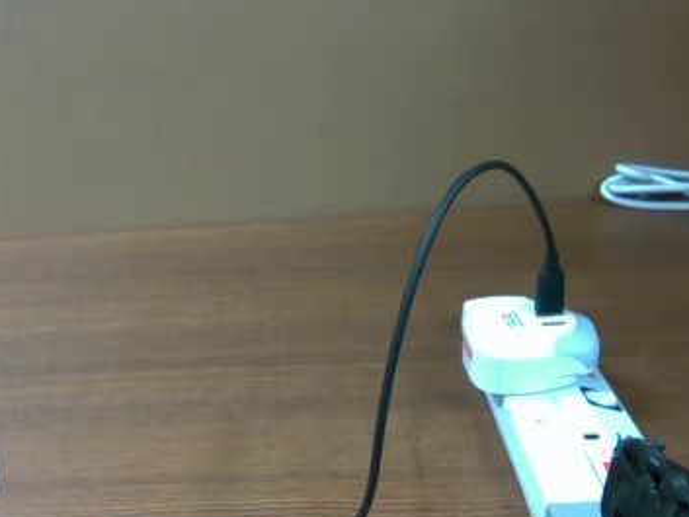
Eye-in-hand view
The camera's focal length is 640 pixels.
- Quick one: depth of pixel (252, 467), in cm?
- 34.1 centimetres
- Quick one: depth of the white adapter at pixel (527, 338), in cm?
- 34.2 centimetres
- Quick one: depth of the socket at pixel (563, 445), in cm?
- 31.6 centimetres
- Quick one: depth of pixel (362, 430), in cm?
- 36.6 centimetres
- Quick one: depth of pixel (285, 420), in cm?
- 37.3 centimetres
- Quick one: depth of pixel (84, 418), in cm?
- 37.7 centimetres
